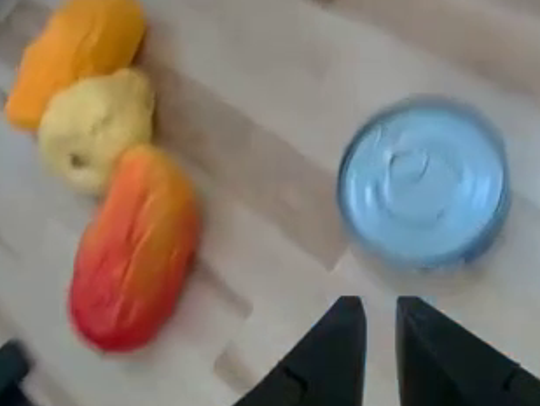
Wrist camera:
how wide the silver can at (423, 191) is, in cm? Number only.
8.4
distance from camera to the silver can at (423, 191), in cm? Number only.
28.4
